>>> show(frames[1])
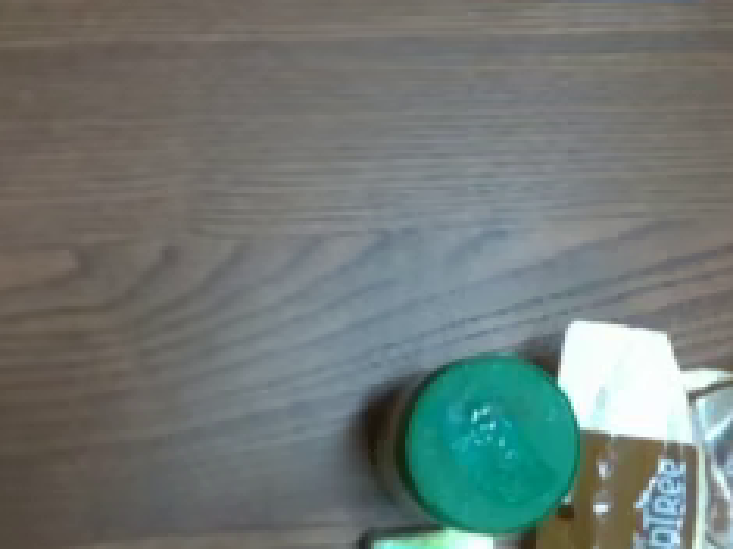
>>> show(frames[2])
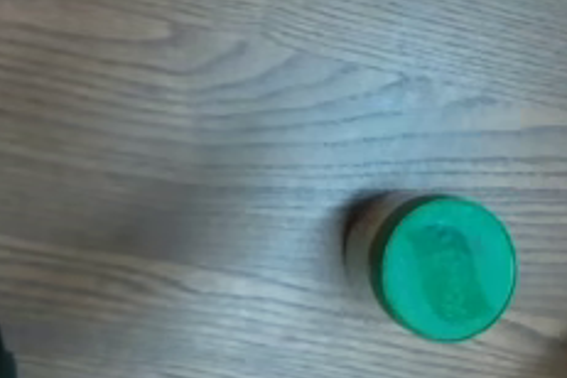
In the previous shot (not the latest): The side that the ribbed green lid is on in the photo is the right.
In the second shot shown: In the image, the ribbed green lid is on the right.
